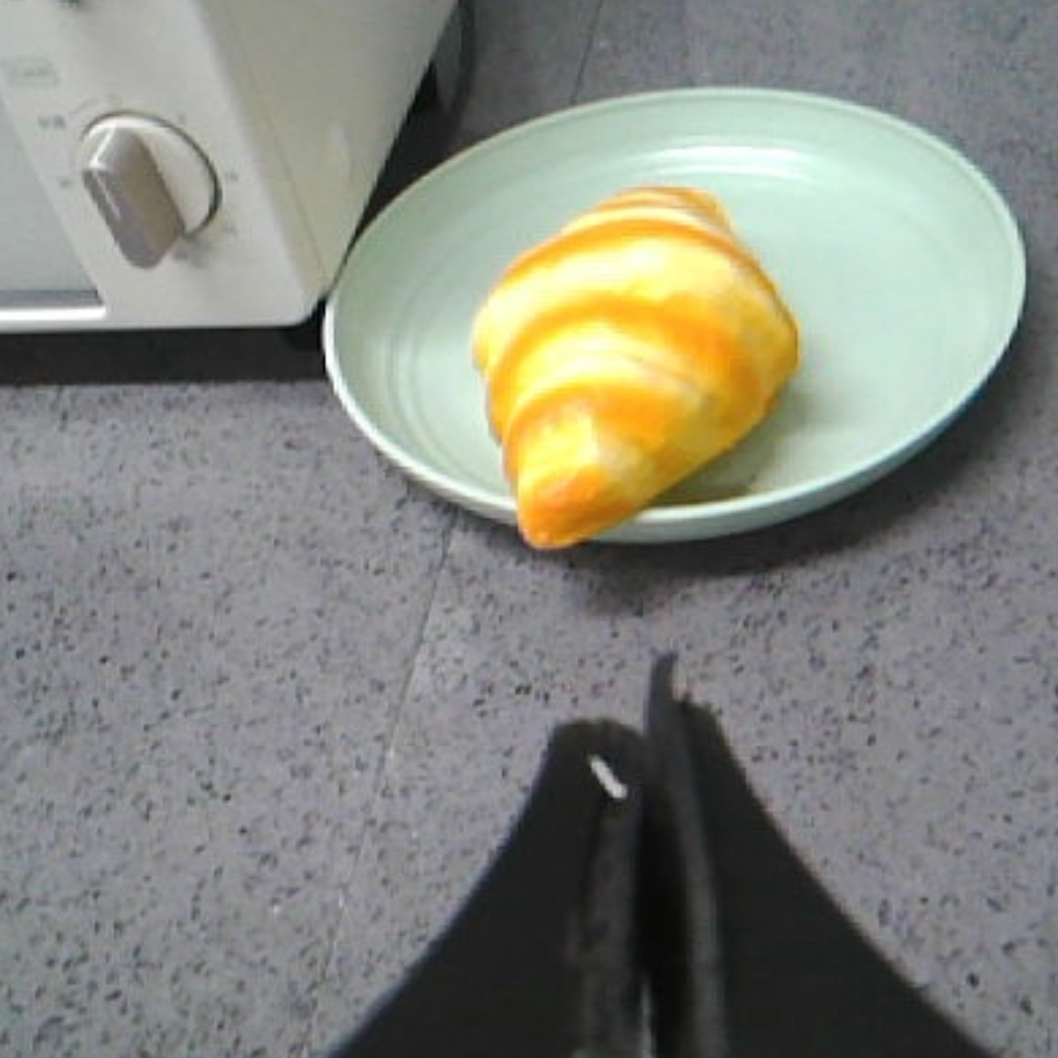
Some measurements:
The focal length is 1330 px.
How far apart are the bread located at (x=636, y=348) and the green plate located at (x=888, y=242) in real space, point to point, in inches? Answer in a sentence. distance from the bread located at (x=636, y=348) to the green plate located at (x=888, y=242) is roughly 5.1in
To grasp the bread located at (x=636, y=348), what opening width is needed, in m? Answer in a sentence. To fit around the bread located at (x=636, y=348), the fingers should spread 0.076m.
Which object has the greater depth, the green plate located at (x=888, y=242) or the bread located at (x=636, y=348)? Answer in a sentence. Given the green plate located at (x=888, y=242) and the bread located at (x=636, y=348), the farther one from the lens is the green plate.
